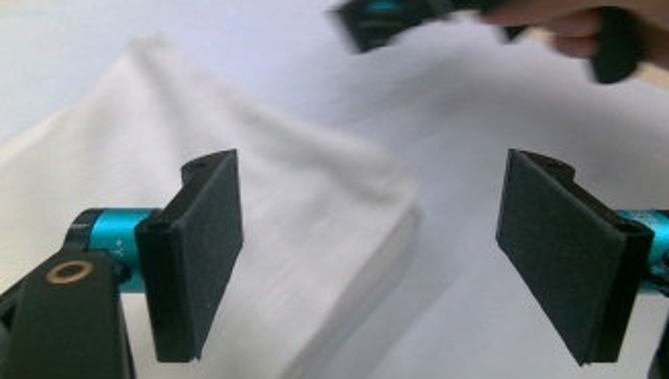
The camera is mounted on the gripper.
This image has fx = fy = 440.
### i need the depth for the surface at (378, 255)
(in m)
0.186 meters

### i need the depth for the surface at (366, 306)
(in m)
0.171 meters

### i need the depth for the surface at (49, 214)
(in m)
0.195 meters

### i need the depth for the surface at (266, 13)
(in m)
0.323 meters

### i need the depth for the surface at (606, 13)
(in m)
0.204 meters

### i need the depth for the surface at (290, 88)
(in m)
0.262 meters

